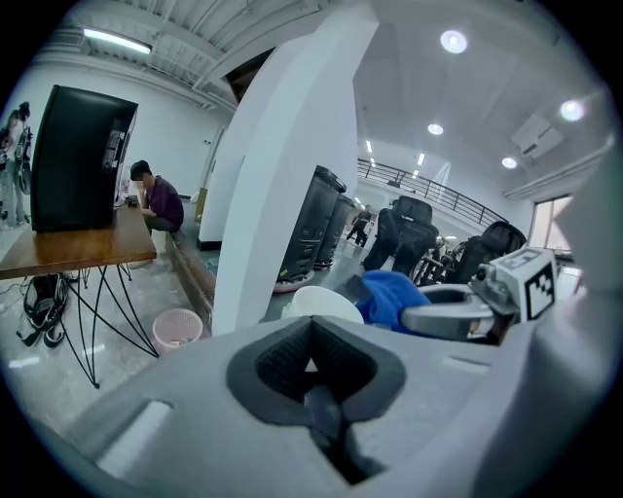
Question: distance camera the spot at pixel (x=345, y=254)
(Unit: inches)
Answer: 132.2 inches

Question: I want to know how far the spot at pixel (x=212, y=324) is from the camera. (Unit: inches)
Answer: 30.7 inches

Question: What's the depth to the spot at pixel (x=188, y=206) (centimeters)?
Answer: 238.7 centimeters

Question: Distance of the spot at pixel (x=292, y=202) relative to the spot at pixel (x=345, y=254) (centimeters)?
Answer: 288.8 centimeters

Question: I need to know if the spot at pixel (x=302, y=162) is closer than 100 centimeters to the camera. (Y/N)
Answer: Y

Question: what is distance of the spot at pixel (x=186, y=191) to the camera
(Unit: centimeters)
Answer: 273.4 centimeters

